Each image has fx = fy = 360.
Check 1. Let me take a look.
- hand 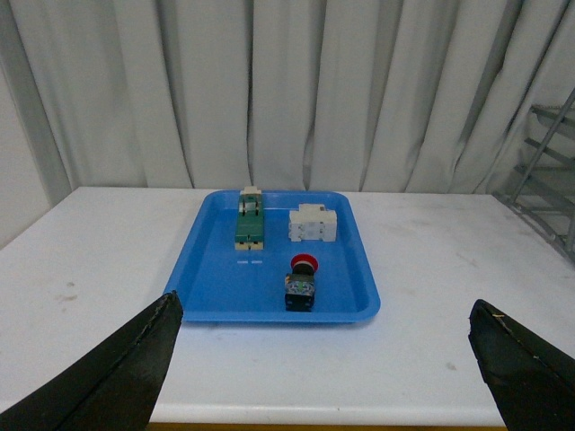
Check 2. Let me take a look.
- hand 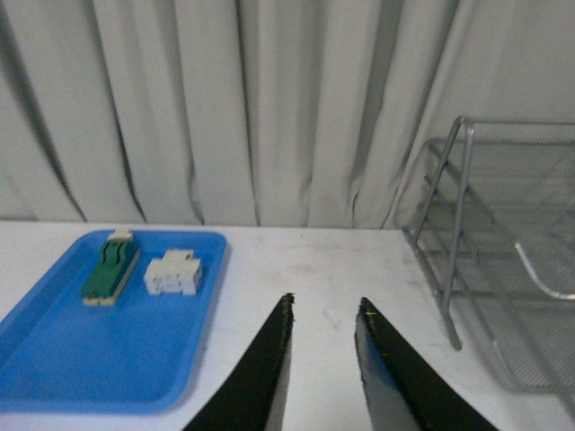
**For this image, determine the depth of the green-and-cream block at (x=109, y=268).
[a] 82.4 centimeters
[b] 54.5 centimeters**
b

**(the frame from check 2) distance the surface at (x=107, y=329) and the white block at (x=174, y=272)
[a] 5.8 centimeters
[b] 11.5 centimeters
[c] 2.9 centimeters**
b

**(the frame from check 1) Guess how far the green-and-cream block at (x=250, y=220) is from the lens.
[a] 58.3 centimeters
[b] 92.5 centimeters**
a

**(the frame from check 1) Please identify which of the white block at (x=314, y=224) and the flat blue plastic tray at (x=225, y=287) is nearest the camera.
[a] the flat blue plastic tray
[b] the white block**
a

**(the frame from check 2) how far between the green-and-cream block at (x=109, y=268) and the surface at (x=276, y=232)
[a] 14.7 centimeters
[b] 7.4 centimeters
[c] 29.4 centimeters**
c

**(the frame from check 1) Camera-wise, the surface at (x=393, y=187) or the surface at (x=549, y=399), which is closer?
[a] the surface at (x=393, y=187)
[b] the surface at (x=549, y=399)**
b

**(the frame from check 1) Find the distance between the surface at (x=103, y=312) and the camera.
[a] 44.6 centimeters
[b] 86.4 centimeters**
a

